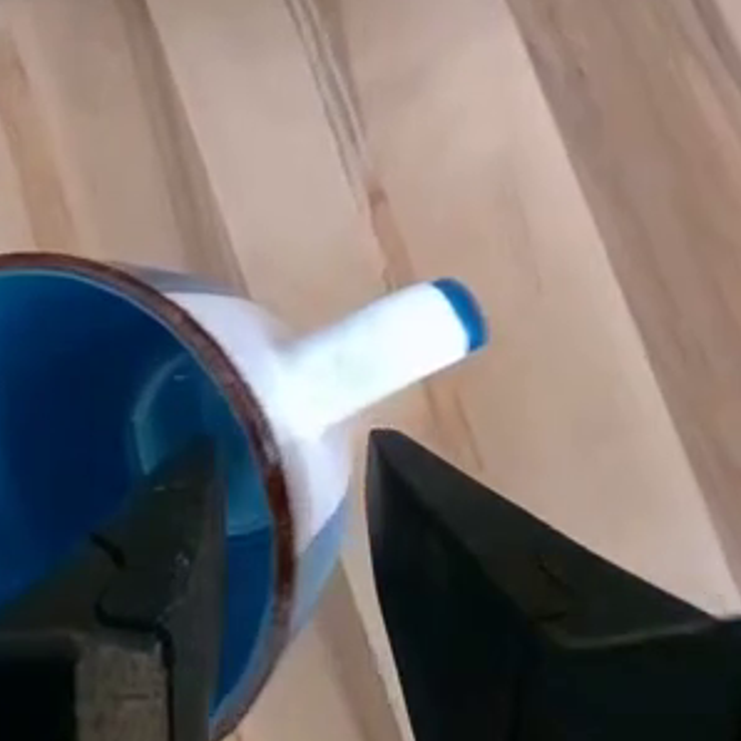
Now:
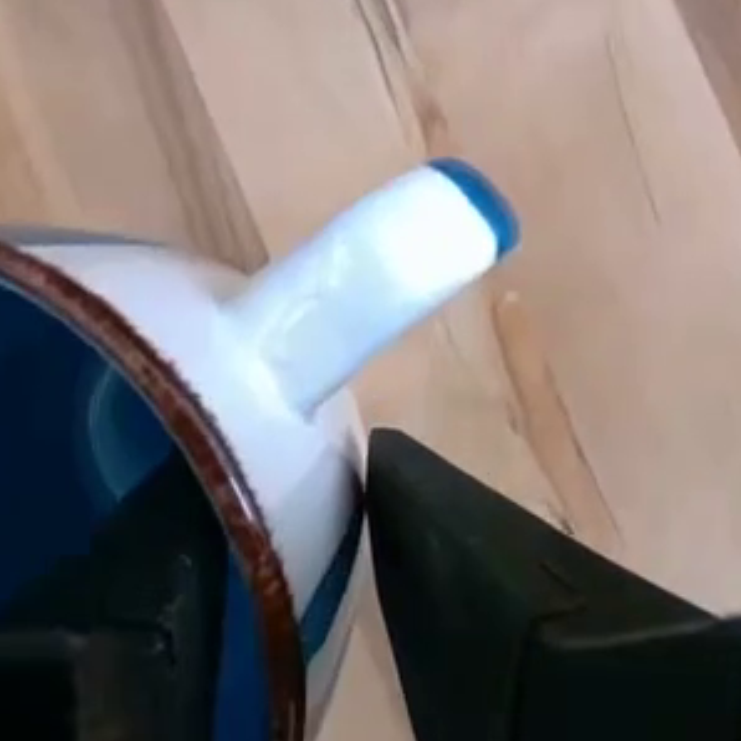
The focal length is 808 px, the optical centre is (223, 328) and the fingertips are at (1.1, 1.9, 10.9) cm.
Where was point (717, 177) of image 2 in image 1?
[585, 261]
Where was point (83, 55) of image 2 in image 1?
[115, 130]
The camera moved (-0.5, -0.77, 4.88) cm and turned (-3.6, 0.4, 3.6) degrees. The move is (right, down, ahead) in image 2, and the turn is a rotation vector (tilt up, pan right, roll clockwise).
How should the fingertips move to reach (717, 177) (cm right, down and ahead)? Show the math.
Same point in image 1: (585, 261)
Lens distortion: small
With the camera's turn undone = (585, 261) rotated by (3.6, -0.4, -3.6) degrees = (575, 187)
Disparity in x = 575 - 717 = -142 px
Pixels from centre = 575 - 223 = 352 px
Depth = (focal length * move right - pixels from centre * move ahead) / disparity = (808 * (-0.5) - 352 * 4.88) / (-142) = (-404 - 1717.76) / (-142) = -2121.76 / (-142) = 14.9 cm
Right of the camera = (x - centre x) * depth / focal length = (717 - 223) * 14.9 / 808 = 9.1 cm
Down from the camera = (y - centre y) * depth / focal length = (177 - 328) * 14.9 / 808 = -2.8 cm
Offset = (right, down, depth) - fingertips = (9.1, -2.8, 14.9) - (1.1, 1.9, 10.9) = (8.0, -4.7, 4.0) cm
Would the fingertips close on that exact spot? no
